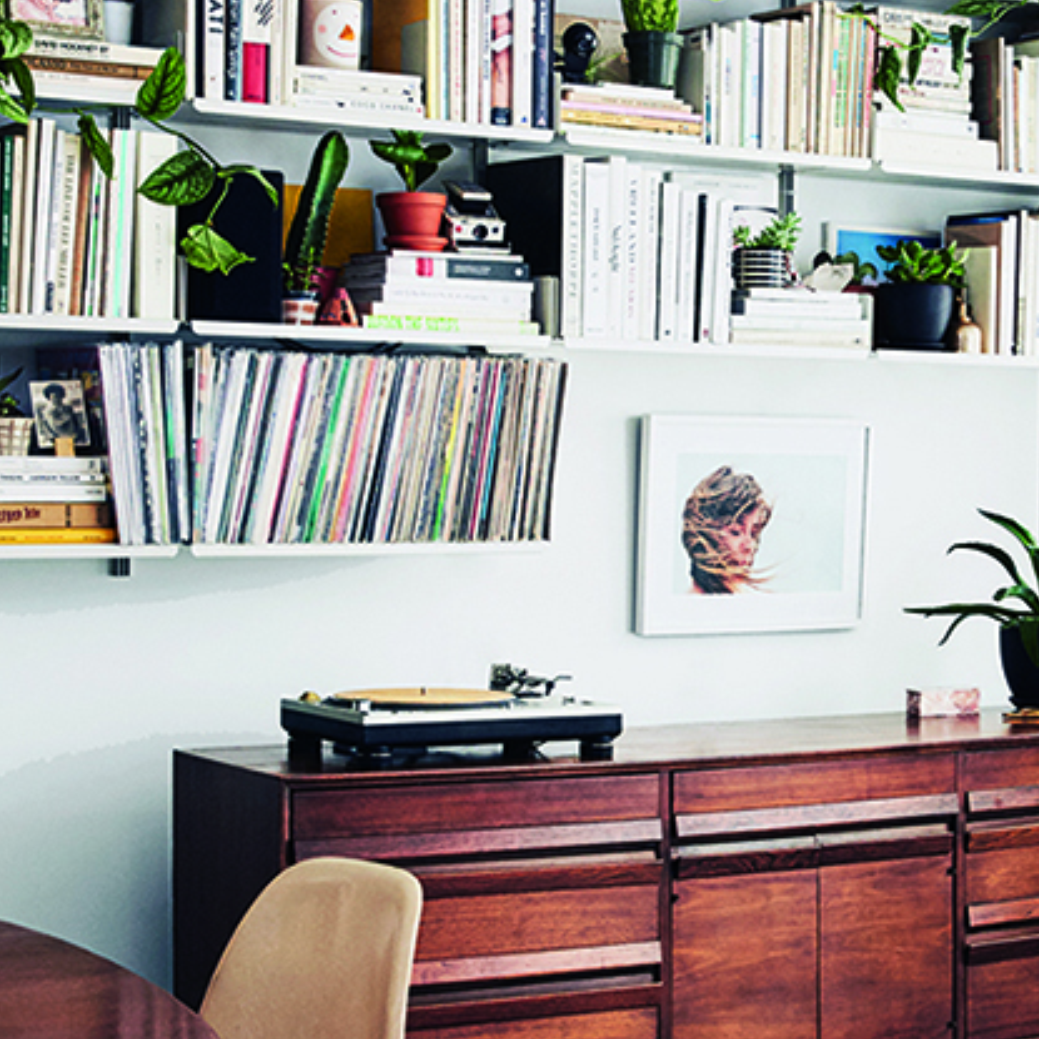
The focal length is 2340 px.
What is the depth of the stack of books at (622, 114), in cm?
446.5
